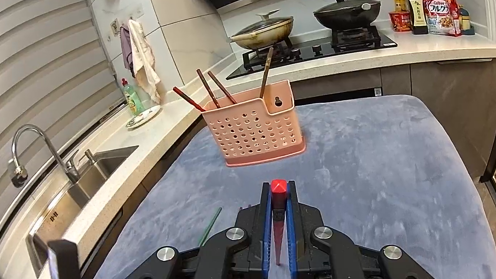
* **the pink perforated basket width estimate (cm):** 18
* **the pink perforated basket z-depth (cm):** 45
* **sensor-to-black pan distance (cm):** 80
